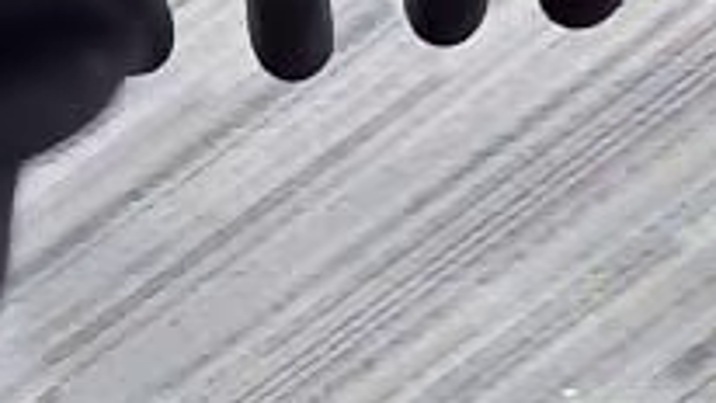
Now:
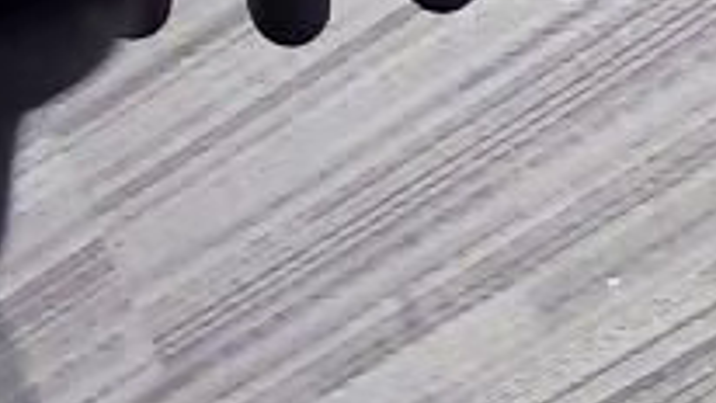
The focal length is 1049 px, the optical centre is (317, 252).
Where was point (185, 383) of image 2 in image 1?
out of view
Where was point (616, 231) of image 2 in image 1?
[568, 342]
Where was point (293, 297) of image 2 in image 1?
out of view
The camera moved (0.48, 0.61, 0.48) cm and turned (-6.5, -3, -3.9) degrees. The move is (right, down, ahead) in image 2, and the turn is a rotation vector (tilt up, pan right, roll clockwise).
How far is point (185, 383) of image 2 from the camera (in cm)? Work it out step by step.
Match in image 1: out of view, so can't triangulate
Depth by eye: about 68.5 cm
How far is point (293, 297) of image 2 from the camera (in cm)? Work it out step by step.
Match in image 1: out of view, so can't triangulate
Depth by eye: about 67.3 cm
